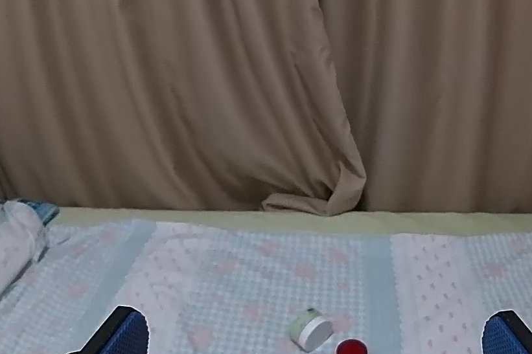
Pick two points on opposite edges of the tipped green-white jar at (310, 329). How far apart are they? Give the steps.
True span ~ 6.9 cm
Opposite edges: (295, 345), (324, 316)
Span in pixels = sqrt((324 - 295)**2 + (345 - 316)**2) = 41 px
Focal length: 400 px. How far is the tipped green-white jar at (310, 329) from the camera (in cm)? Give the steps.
Distance from the camera = focal length * true span / span in pixels = 400 * 6.9 / 41 = 67.3 cm
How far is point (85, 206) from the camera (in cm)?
111.4
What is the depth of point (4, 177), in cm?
105.5
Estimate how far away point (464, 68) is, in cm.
88.8
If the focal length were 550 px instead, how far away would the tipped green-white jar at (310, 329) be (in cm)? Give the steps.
Distance from the camera = focal length * true span / span in pixels = 550 * 6.9 / 41 = 92.6 cm
